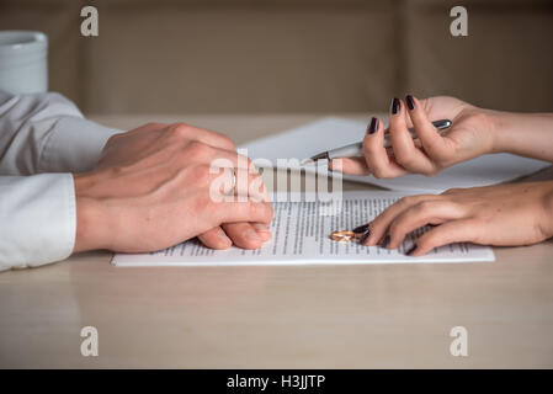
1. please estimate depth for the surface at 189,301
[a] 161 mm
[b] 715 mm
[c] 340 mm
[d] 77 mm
[b] 715 mm
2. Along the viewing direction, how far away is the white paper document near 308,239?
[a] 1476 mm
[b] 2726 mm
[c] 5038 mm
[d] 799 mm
[d] 799 mm
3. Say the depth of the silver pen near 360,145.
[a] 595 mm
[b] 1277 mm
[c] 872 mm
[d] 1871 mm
[c] 872 mm
